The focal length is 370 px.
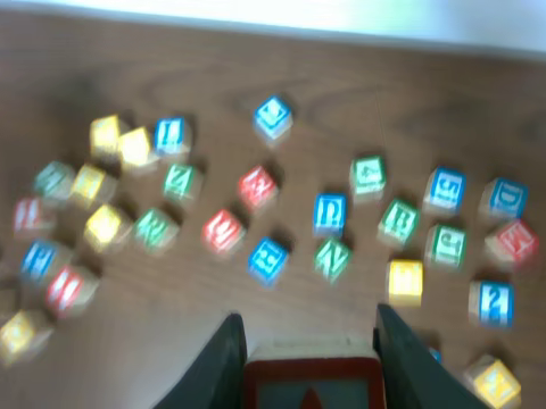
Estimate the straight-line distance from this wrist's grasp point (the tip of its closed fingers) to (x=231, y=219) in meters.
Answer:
0.292

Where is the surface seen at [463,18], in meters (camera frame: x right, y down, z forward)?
(0.200, -0.195, 0.369)

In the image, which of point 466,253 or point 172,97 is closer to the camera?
point 466,253

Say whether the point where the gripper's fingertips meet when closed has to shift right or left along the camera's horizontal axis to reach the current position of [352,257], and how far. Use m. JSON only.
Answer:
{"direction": "right", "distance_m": 0.077}

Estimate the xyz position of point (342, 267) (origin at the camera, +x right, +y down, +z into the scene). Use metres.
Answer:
(0.074, 0.066, 0.384)

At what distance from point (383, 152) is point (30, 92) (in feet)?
1.468

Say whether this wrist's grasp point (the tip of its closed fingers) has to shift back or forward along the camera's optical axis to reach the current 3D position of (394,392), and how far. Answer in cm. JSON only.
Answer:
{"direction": "back", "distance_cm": 2.7}

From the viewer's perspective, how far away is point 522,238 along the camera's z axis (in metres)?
0.331

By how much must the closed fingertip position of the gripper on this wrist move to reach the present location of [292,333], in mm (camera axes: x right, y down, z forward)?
(15, 99, 287)

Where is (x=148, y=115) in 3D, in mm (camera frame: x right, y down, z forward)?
(-149, -107, 454)

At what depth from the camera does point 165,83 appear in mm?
458

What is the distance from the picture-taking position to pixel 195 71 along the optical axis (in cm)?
45.4

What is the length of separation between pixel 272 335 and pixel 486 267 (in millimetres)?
231

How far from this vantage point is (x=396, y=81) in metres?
0.410

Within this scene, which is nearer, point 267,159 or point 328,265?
point 328,265

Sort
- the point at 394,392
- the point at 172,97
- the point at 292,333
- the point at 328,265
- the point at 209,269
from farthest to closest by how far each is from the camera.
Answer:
the point at 172,97 → the point at 209,269 → the point at 292,333 → the point at 328,265 → the point at 394,392

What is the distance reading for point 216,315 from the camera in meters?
0.398

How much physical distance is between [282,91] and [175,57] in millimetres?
143

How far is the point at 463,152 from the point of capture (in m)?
0.384

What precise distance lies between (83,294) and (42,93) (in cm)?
26.4

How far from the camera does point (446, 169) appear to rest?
0.384 meters

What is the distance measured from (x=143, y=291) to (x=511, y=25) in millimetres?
484

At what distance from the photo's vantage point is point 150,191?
436mm

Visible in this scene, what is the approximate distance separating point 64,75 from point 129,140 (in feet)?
0.512

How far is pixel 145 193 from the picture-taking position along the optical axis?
0.436m

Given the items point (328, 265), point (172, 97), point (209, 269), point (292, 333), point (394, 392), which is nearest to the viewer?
point (394, 392)
